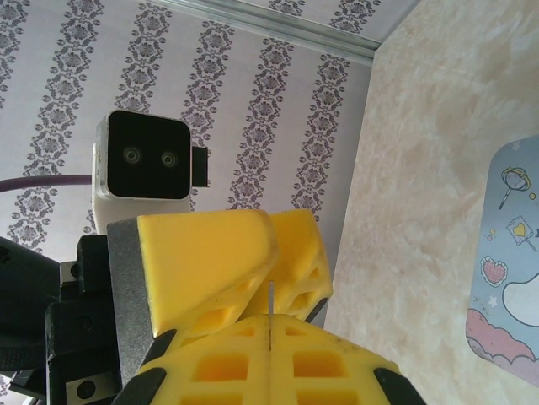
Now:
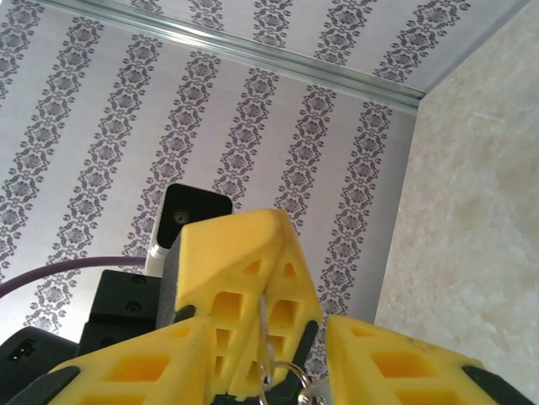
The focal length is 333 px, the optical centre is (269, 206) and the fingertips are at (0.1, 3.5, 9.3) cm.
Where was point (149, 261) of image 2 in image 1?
[97, 203]
